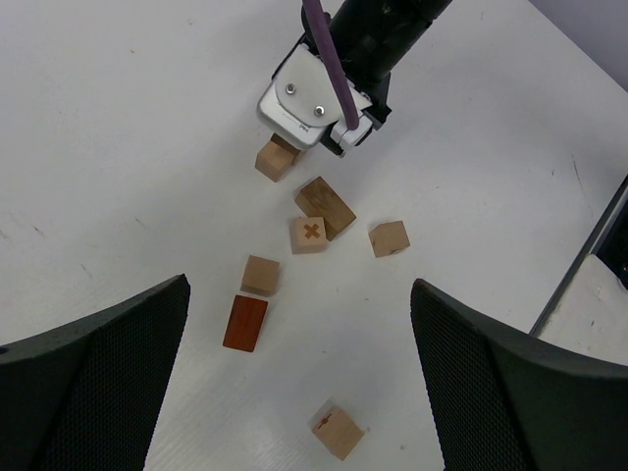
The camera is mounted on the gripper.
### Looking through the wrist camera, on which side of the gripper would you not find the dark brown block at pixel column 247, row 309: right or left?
right

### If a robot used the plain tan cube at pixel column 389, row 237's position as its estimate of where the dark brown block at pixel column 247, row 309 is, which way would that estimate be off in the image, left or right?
right

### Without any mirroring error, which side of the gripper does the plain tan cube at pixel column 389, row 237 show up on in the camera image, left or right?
right

